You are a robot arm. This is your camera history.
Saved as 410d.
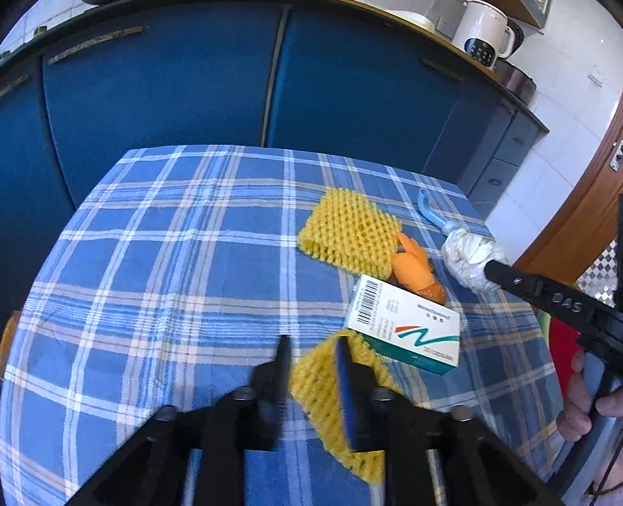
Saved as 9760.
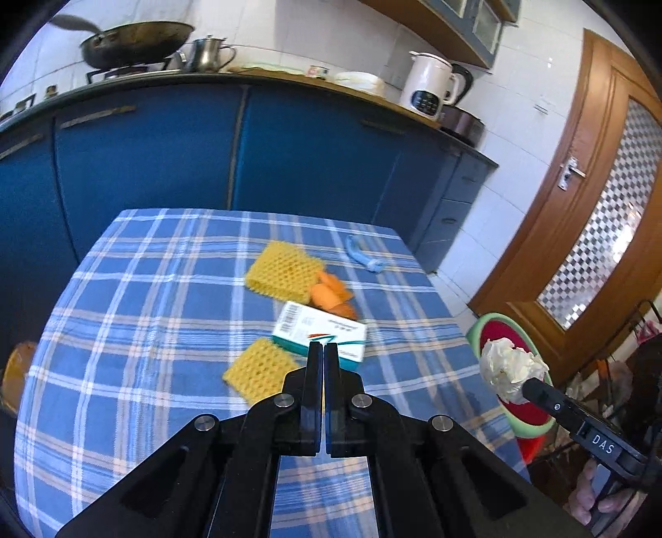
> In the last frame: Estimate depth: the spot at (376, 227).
20.2 in
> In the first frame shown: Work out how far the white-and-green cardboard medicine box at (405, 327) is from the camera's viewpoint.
6.6 in
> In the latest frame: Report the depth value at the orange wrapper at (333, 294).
10.7 in
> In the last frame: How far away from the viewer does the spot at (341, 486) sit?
6.1 in
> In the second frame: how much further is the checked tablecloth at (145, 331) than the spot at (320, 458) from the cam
1.5 in
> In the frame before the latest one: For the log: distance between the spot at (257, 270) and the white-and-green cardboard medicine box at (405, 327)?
4.7 in
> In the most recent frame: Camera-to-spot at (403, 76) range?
37.3 in
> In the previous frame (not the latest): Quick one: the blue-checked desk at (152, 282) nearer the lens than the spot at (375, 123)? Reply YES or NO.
YES
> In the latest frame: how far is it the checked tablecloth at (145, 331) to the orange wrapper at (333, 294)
8.1 in
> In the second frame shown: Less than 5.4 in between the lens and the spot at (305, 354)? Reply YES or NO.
NO
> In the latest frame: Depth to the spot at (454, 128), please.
37.7 in
